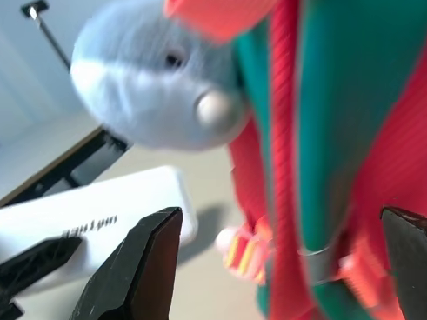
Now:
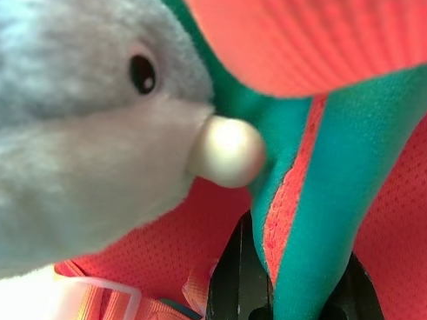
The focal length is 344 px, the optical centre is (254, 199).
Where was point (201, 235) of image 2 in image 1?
out of view
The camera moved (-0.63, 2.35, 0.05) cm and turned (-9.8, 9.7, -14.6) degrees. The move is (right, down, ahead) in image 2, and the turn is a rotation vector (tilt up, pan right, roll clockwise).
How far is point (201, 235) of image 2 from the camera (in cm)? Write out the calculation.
Same point in image 1: out of view, so can't triangulate
Estimated depth ≈ 13.5 cm
